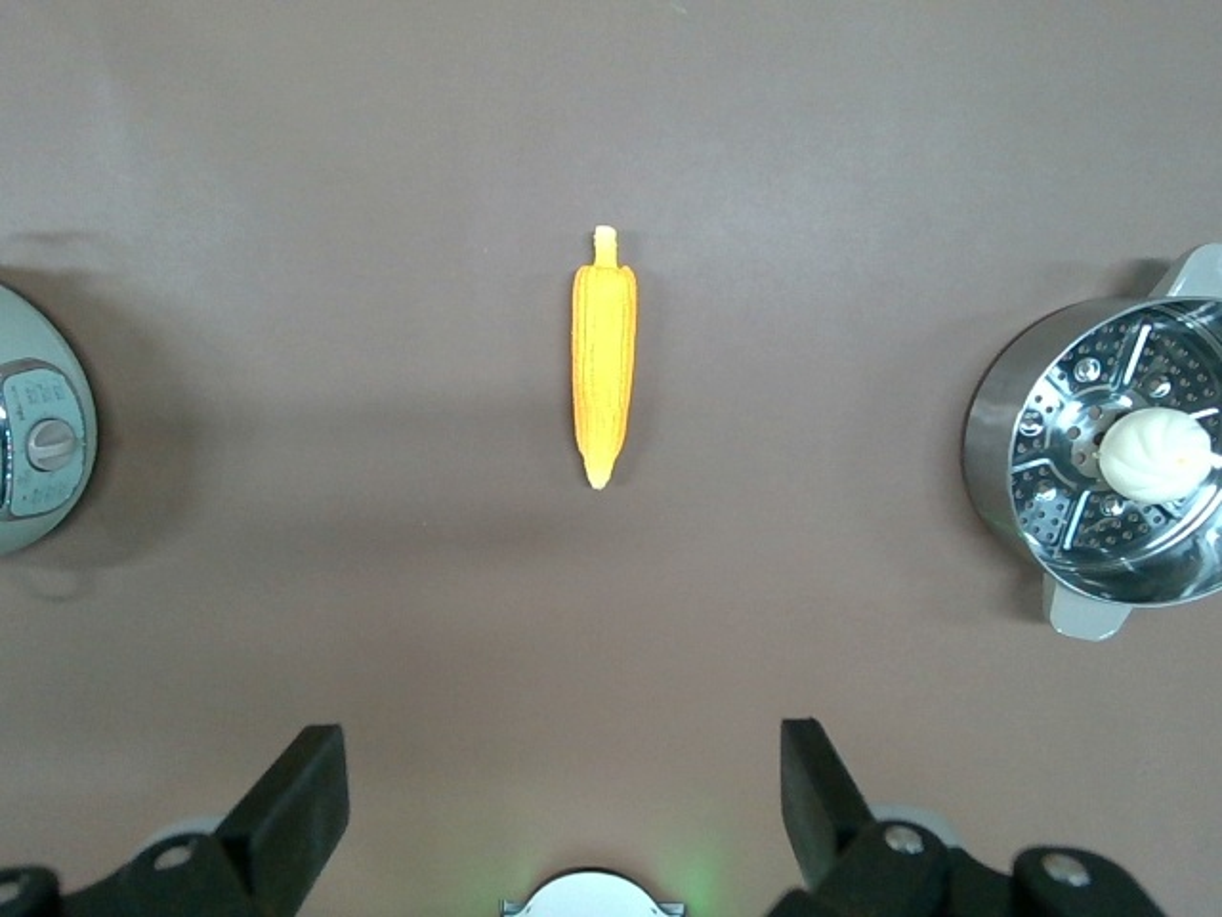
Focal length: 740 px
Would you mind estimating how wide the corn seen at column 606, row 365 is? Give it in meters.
Around 0.050 m.
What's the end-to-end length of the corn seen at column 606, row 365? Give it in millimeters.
Around 211 mm.
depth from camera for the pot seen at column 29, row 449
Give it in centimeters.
Around 54.3 cm.
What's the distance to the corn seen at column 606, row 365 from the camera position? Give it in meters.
Around 0.576 m.
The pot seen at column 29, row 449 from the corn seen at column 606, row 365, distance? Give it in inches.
Around 17.1 in.
